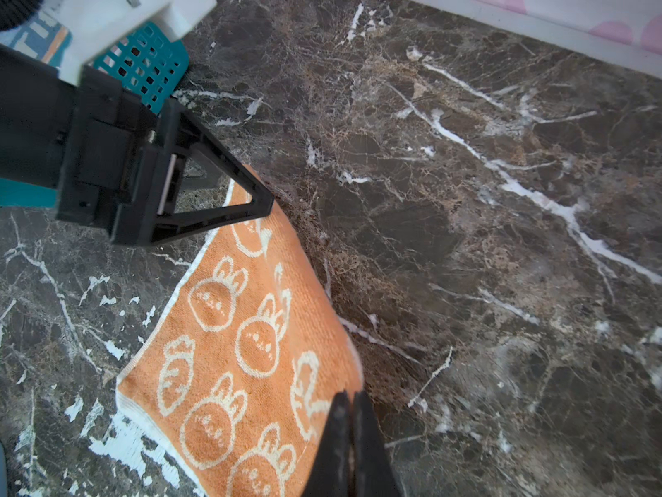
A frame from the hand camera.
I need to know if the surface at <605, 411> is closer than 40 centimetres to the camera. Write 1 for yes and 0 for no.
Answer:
1
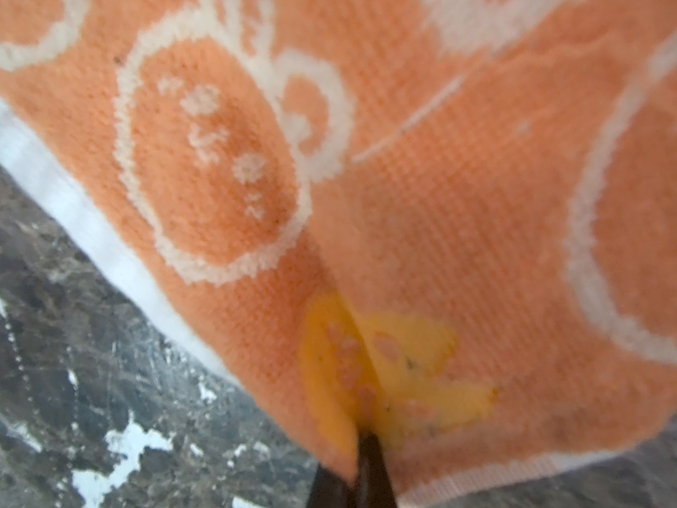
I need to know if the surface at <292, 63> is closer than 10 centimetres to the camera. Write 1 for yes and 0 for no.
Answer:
1
